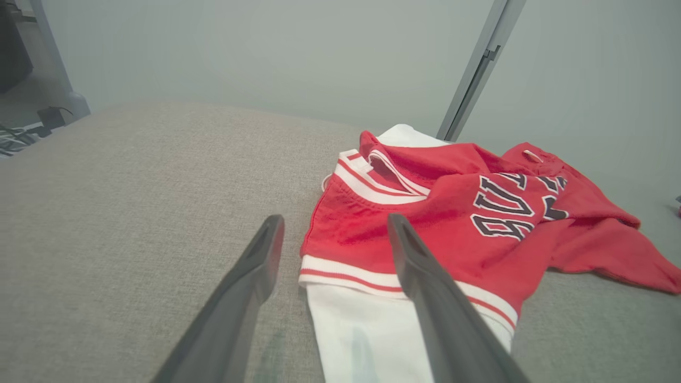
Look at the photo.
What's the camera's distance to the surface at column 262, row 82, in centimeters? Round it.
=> Approximately 62 centimeters
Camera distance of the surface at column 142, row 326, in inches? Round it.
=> Approximately 6 inches
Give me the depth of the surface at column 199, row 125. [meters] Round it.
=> Approximately 0.33 meters
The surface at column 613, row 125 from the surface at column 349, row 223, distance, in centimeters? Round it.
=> Approximately 97 centimeters
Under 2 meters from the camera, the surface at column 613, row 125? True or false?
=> True
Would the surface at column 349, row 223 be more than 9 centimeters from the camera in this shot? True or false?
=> True
